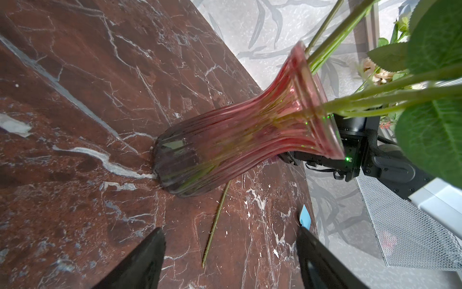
If you cropped rows off the bottom of the photo one at a time, which of the pink vase @ 210,147 or the stem @ 223,196 would disappear first?
Options: the stem | the pink vase

the stem

If this image loads line by line from the top down, which of the stem @ 223,196 or the pink vase @ 210,147 appears on screen first?
Options: the stem | the pink vase

the pink vase

If you moved straight from the lens to each object at the same pace, which trip, to the pink vase @ 210,147 or the stem @ 223,196, would be quicker?
Options: the pink vase | the stem

the pink vase

